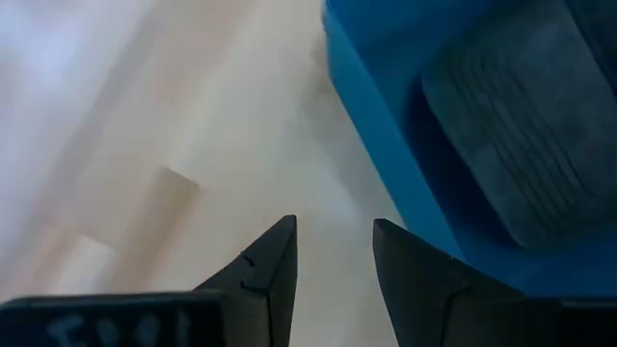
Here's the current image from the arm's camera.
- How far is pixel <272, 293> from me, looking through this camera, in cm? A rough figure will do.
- 6 cm
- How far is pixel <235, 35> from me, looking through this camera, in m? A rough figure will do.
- 0.18 m
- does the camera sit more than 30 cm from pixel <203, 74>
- no
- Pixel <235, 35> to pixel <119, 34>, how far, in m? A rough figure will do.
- 0.07 m
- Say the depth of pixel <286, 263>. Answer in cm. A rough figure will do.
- 8 cm
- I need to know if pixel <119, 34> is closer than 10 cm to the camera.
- no
